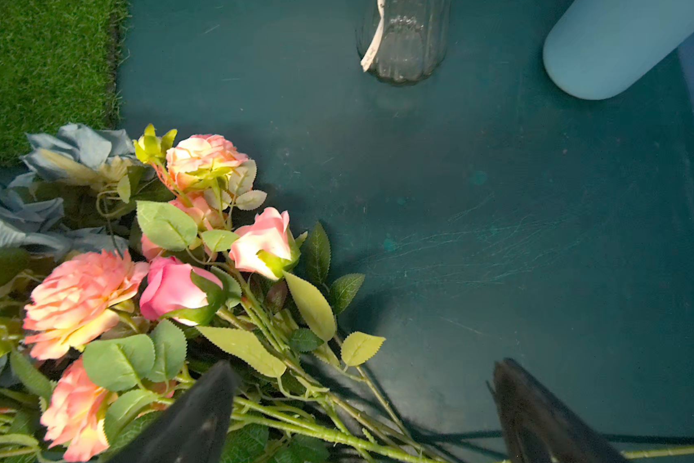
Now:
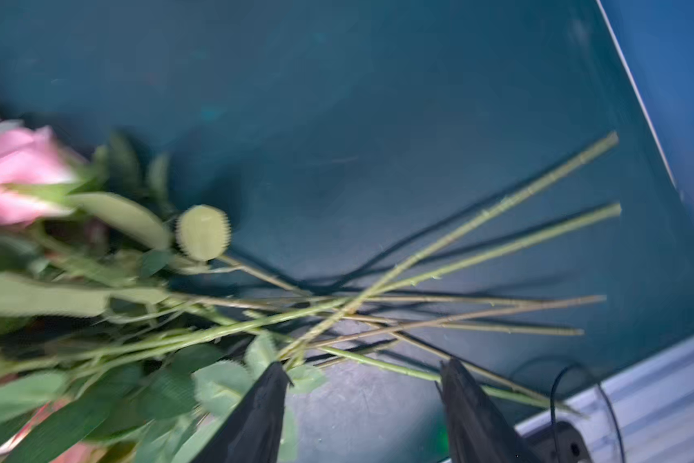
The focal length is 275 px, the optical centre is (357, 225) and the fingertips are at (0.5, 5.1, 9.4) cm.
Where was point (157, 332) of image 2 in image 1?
[284, 403]
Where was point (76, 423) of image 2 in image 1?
out of view
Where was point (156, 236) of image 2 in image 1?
[325, 327]
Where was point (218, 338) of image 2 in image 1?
[335, 443]
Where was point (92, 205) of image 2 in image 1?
[294, 283]
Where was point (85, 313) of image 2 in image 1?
[265, 372]
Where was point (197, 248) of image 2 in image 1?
[348, 354]
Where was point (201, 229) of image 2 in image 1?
[359, 342]
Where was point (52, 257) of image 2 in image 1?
[244, 300]
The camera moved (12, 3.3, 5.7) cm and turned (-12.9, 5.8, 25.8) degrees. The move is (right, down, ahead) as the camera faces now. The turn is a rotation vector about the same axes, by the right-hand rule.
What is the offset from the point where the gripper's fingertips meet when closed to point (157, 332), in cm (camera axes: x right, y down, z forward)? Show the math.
Same point in image 1: (284, 403)
Lens distortion: small
Corrected for the turn = (284, 403) rotated by (12.9, -5.8, -25.8) degrees = (329, 347)
Disparity in x = 329 − 157 = 172 px
Pixels from centre = 329 − 357 = -28 px
Depth = (focal length × move right − pixels from centre × move ahead) ÷ disparity = (275 × 12 − (-28) × 5.7) ÷ 172 = (3300 − (-159.6)) ÷ 172 = 3459.6 ÷ 172 = 20.1 cm
Right of the camera ≈ -14.7 cm
Down from the camera ≈ 7.3 cm
From the fingertips = (right, down, depth) − fingertips = (-14.7, 7.3, 20.1) − (0.5, 5.1, 9.4) = (-15.2, 2.2, 10.7) cm
If I closed now, would that point be between the fingertips? no
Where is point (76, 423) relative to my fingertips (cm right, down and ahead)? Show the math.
Same point in image 1: out of view, so can't triangulate
Depth by eye ≈ 16.1 cm
Right of the camera ≈ -16.5 cm
Down from the camera ≈ 10.9 cm
From the fingertips = (right, down, depth) − fingertips = (-16.5, 10.9, 16.1) − (0.5, 5.1, 9.4) = (-17.0, 5.8, 6.7) cm
If I closed now, would that point be between the fingertips? no
